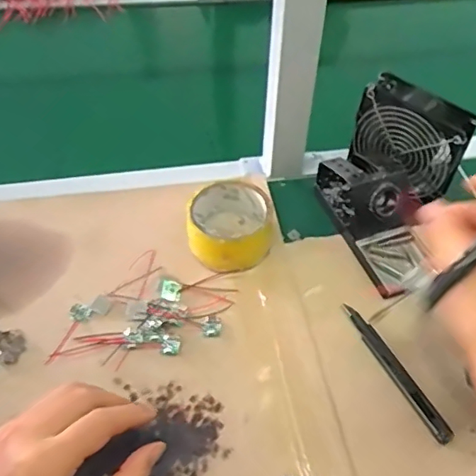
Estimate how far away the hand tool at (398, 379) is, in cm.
50.2
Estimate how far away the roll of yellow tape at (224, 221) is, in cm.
56.8
